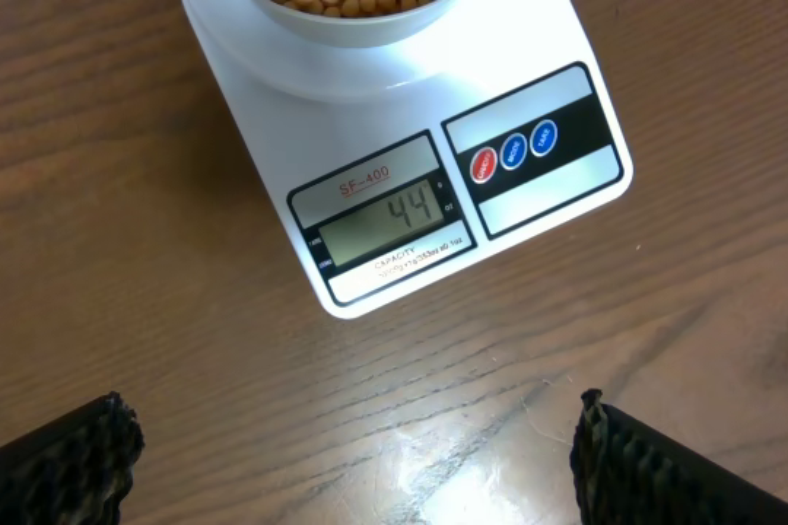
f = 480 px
| Cam view up-or-down from the gripper axis for the scale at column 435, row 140 | Up. |
| Cam view up-or-down from the gripper axis for the bowl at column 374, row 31 | Up. |
| required lateral move for the scale | Right. |
| the scale depth along approach from the gripper tips | 13.4 centimeters. |
| lateral gap from the fingertips to the bowl | Right: 0.5 centimeters. |
| TCP approach offset of the bowl | 9.7 centimeters. |
